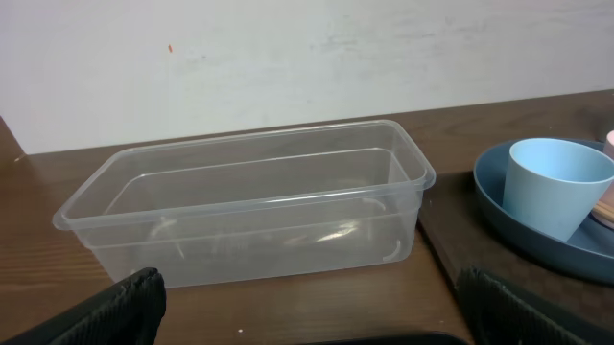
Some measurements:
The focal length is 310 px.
Query: In this image, is the light-blue cup less than 30 cm from the tips of the fingers? (Y/N)
Result: Y
Query: In this image, is the dark-blue plate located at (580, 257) less than 48 cm from the tips of the fingers? (Y/N)
Result: Y
